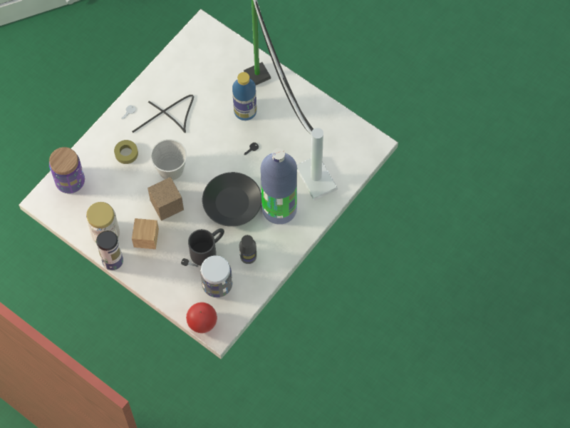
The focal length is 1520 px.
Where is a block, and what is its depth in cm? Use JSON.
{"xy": [144, 233], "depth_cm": 374.0}
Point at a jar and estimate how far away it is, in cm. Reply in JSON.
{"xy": [101, 220], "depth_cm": 368.6}
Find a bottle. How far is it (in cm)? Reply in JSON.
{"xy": [278, 187], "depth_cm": 360.9}
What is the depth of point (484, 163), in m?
4.693
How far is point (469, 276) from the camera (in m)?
4.540
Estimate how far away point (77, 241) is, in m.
3.793
